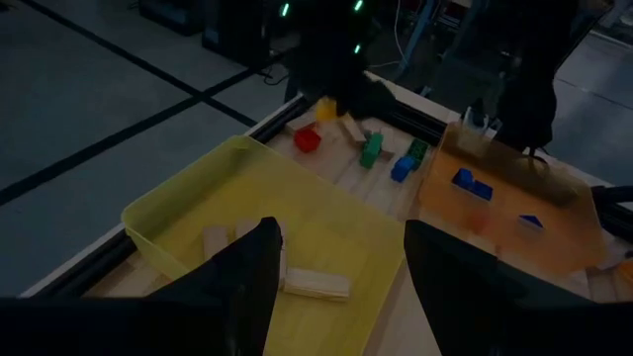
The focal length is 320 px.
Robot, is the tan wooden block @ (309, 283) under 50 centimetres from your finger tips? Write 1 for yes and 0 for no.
1
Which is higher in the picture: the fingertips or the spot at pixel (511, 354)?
the fingertips
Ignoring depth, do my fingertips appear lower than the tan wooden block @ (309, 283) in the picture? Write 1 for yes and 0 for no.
0
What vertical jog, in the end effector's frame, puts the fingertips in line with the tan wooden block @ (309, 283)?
down 16.9 centimetres
